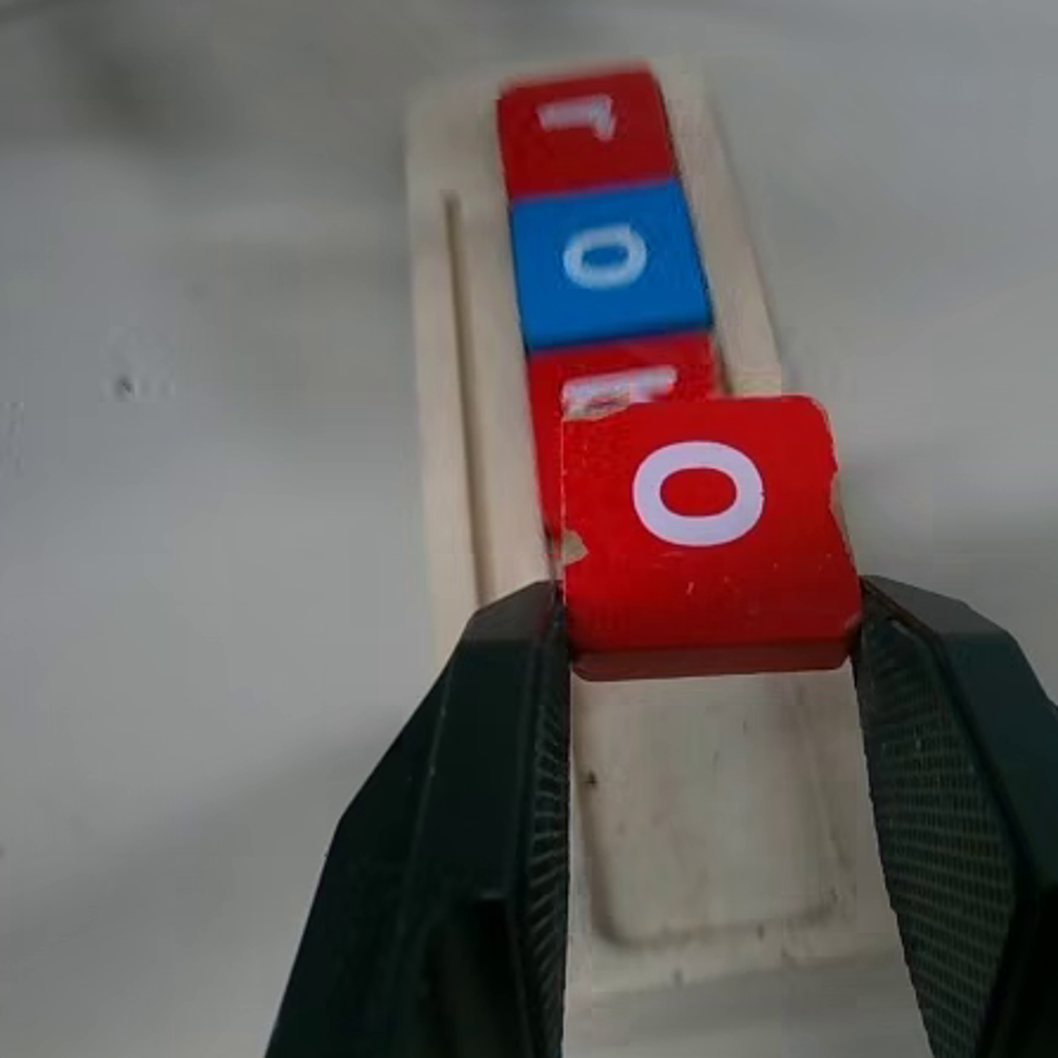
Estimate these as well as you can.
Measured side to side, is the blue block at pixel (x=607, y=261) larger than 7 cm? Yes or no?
No
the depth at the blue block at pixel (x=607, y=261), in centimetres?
15.9 cm
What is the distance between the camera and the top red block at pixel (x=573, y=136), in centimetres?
17.3 cm
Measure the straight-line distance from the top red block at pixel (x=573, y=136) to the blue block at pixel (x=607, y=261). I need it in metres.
0.031 m
